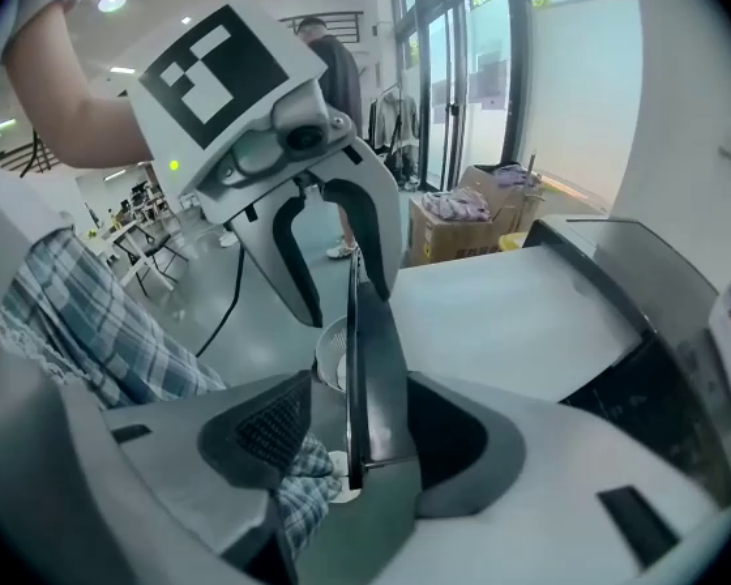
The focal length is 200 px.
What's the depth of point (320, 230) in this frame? 198.0 centimeters.
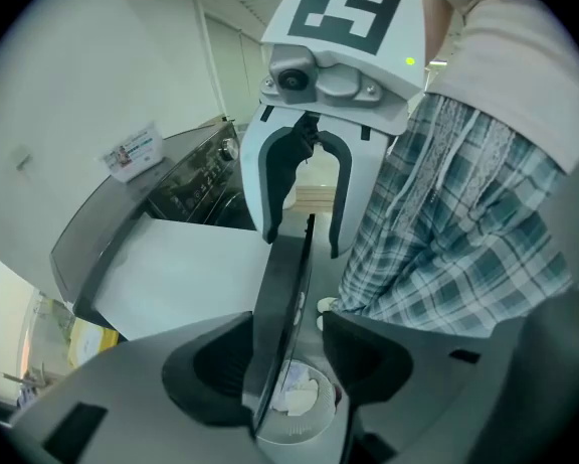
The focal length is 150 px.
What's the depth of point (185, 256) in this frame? 15.2 centimeters.
